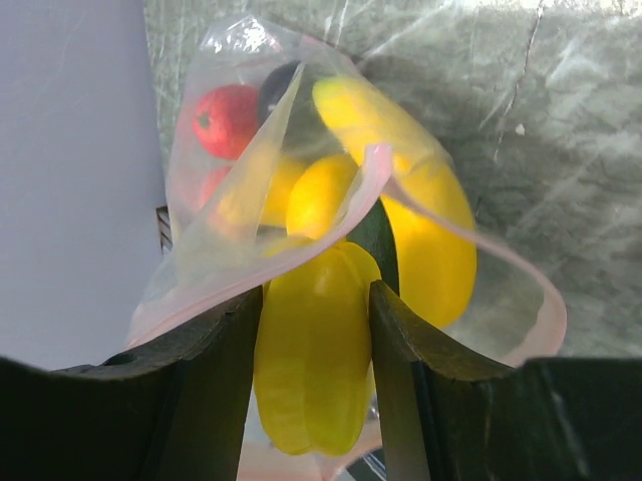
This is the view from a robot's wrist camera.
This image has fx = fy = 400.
Q: Between the spot at pixel <405, 47> and the spot at pixel <259, 338>, which is at greater depth? Answer in a sentence.
A: The spot at pixel <405, 47> sits farther back.
Q: Taking depth into account, what's the distance between the spot at pixel <95, 217> and the spot at pixel <236, 131>? Answer in a sentence.
A: My estimate is 40.5cm.
Q: Which is closer to where the photo was taken from, the spot at pixel <126, 180> or the spot at pixel <236, 131>? Tell me briefly.
A: The spot at pixel <236, 131>, I think.
Q: Is the spot at pixel <370, 119> further back in the scene than the spot at pixel <348, 36>? True or false?
A: False
Q: Tell me the distance from the viewpoint to the spot at pixel <95, 217>. Tell me briefly.
A: Close to 61.1cm.
